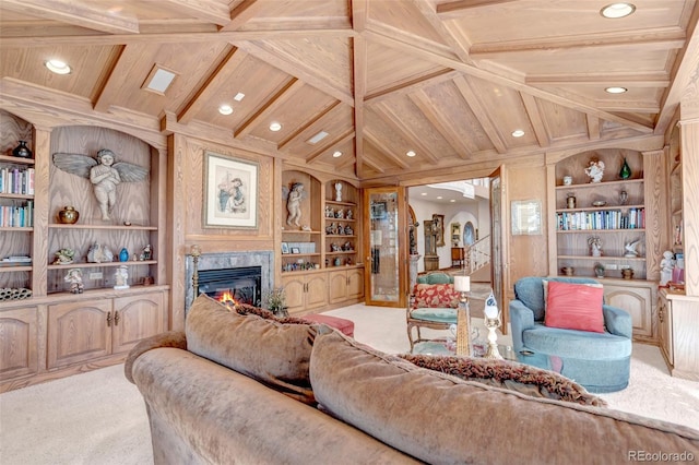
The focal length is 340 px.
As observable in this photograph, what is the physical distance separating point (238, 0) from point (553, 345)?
368 centimetres

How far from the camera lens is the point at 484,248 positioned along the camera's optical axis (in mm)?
10914

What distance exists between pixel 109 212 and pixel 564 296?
192 inches

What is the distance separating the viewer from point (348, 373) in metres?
0.94

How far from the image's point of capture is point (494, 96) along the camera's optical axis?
13.1 feet

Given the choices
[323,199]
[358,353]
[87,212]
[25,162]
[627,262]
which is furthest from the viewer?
[323,199]

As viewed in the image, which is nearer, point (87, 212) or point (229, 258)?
point (87, 212)

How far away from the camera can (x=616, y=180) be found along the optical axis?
4.73 m

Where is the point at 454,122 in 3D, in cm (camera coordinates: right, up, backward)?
(146, 152, -477)

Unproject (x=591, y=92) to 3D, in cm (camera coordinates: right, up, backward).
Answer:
(253, 147, -359)

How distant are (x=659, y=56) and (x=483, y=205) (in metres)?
10.6

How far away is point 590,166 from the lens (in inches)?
191

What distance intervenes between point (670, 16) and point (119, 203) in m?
5.31

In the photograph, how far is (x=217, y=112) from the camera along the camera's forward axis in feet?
13.9

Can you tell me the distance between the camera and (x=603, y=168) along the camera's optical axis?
478 cm

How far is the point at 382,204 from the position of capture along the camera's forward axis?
22.7 ft

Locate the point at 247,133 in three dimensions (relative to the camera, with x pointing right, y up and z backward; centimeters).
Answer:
(-140, 136, -472)

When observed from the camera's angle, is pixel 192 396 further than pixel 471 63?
No

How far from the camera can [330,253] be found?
663 centimetres

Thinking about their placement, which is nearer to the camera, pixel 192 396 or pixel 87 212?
pixel 192 396

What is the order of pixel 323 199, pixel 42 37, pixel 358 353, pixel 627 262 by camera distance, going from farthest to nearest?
1. pixel 323 199
2. pixel 627 262
3. pixel 42 37
4. pixel 358 353

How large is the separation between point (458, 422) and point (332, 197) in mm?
6330

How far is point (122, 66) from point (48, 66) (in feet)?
1.96
